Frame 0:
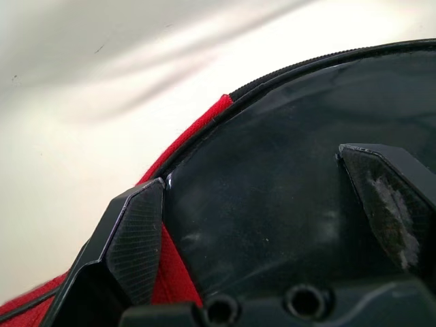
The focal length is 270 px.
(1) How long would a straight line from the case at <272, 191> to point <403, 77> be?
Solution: about 67 millimetres
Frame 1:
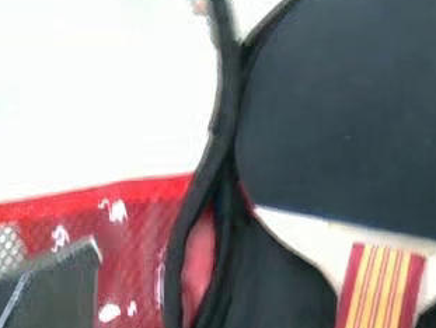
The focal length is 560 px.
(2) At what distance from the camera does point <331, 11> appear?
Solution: about 251 millimetres
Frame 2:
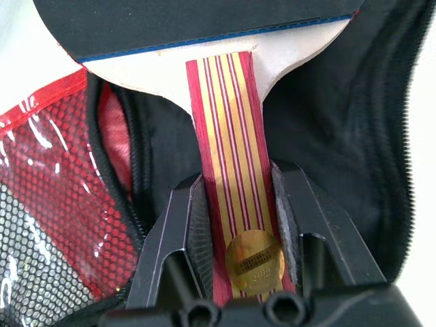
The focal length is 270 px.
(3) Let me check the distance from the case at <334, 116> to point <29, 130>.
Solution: about 150 millimetres
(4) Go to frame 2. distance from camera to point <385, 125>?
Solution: about 112 millimetres
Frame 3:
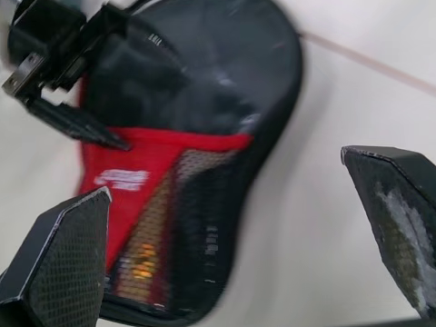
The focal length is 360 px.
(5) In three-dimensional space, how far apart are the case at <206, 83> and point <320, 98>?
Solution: about 84 millimetres
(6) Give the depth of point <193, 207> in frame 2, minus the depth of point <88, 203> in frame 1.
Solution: -162 millimetres
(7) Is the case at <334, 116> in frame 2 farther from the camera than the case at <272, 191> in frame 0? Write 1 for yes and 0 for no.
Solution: 1
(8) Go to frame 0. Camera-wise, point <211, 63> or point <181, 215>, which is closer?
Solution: point <181, 215>
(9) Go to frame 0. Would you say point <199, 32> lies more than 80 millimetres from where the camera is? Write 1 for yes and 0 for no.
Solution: 1
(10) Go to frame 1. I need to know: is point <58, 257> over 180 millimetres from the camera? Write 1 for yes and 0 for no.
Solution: 0
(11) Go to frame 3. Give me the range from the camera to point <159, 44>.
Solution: about 258 millimetres
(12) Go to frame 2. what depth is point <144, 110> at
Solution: about 129 millimetres
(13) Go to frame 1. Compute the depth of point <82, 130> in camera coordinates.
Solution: about 267 millimetres
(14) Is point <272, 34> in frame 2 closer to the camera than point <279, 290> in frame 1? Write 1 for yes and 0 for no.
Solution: 1
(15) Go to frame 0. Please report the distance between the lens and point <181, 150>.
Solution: about 103 millimetres
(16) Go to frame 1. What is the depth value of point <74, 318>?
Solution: about 91 millimetres
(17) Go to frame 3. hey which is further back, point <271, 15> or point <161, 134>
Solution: point <271, 15>
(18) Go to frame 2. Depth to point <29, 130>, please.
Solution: about 139 millimetres
